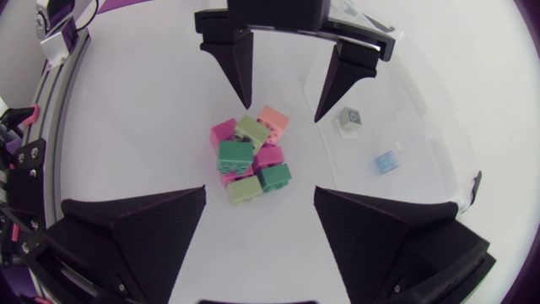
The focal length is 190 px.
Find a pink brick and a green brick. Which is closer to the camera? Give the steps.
Pink brick: pixel (222, 132), depth ≈ 21.4 cm
Green brick: pixel (245, 190), depth ≈ 19.2 cm
Comparison: 19.2 < 21.4
Answer: green brick
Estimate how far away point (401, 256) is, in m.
0.036
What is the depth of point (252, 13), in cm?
7.6
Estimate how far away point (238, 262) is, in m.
0.182
